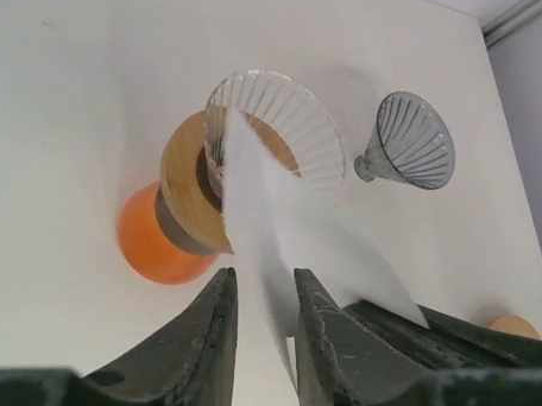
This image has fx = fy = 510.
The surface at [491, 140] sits 29.6 inches from the camera.
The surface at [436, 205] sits 25.3 inches from the camera.
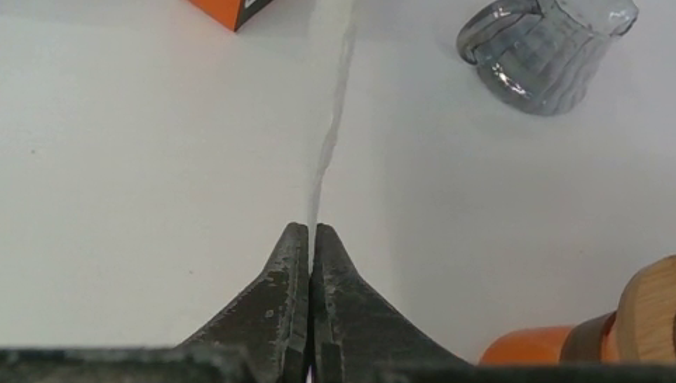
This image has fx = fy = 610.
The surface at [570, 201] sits 18.7 inches from the camera.
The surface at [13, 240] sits 12.8 inches from the camera.
